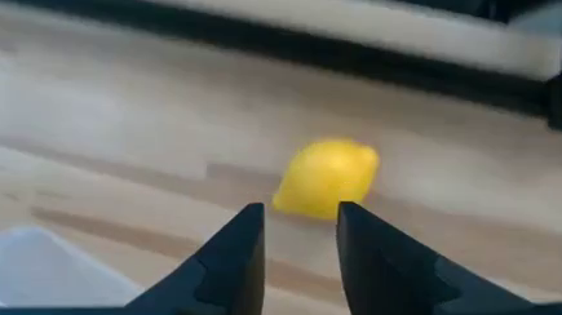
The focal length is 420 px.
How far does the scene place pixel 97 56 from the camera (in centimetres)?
26.9

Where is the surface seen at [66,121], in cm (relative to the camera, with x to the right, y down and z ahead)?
(-14.5, -2.4, 27.7)

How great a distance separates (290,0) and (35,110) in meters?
0.186

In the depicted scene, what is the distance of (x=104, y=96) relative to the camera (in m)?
0.273

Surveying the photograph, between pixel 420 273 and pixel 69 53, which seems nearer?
pixel 420 273

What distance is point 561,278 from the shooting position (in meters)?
0.270

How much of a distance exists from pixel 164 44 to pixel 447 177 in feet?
0.649

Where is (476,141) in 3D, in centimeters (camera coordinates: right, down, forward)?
(11.9, -1.0, 26.1)

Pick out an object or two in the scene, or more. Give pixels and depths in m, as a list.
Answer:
- lemon (326, 178): 0.227 m

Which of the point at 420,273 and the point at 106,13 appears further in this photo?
the point at 106,13

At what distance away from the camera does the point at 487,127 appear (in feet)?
0.850

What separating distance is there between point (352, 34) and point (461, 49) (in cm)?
6.5

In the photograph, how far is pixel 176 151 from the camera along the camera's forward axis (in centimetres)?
27.5

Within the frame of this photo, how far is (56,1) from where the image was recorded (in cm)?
25.9

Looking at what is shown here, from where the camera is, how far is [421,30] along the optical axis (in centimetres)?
25.1

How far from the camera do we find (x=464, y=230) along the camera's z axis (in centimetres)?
27.0

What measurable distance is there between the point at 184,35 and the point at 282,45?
0.204ft
